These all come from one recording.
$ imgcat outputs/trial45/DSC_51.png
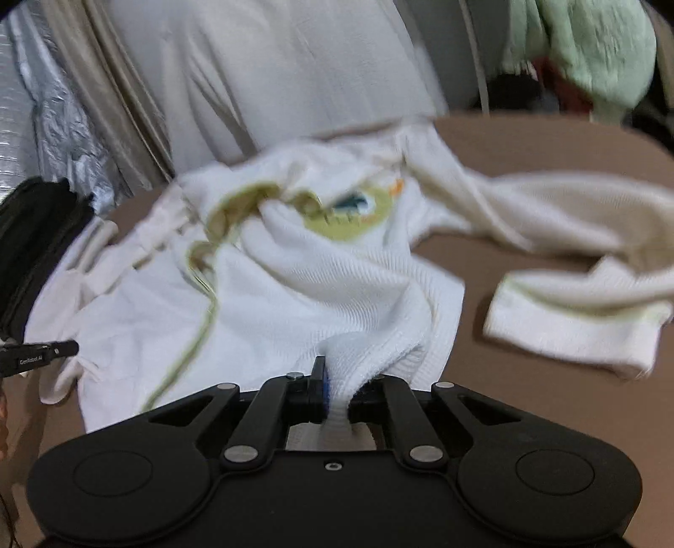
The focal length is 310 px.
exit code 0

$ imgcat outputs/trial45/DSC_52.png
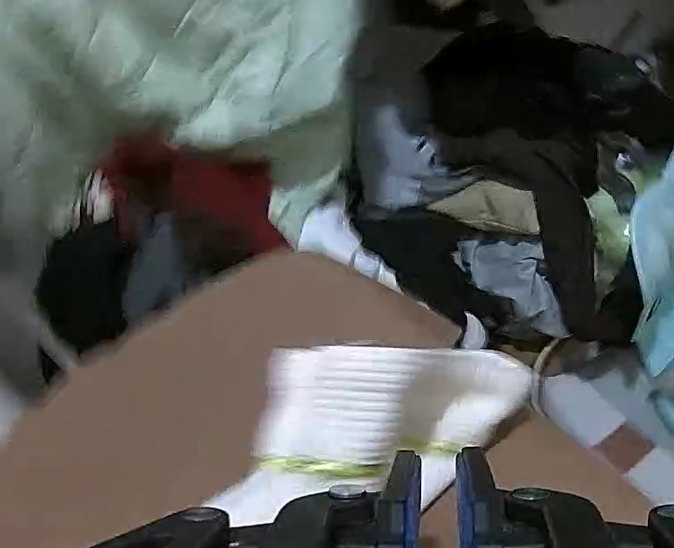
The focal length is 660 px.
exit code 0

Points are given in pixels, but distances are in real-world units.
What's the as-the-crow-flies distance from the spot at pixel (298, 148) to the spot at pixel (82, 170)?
26.7cm
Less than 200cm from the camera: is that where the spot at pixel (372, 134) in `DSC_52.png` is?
yes
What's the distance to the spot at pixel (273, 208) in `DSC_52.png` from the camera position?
77.3cm
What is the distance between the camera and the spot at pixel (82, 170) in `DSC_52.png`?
76.5cm
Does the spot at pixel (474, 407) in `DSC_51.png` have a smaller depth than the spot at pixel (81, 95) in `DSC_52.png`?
yes
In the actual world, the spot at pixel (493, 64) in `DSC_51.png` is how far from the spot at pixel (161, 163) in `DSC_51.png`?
139.2cm
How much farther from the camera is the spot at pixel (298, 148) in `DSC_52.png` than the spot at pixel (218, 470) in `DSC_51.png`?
71.2cm
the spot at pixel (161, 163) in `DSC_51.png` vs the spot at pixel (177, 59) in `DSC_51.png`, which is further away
the spot at pixel (161, 163) in `DSC_51.png`
